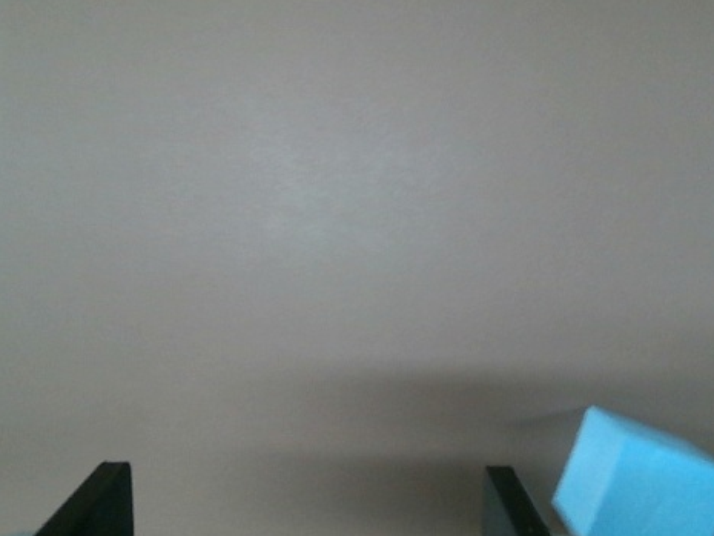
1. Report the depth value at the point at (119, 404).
~38.0 cm.
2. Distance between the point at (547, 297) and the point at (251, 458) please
~20.7 cm.
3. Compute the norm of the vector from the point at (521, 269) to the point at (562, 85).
~11.2 cm.
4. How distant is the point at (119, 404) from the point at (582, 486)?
~27.9 cm.
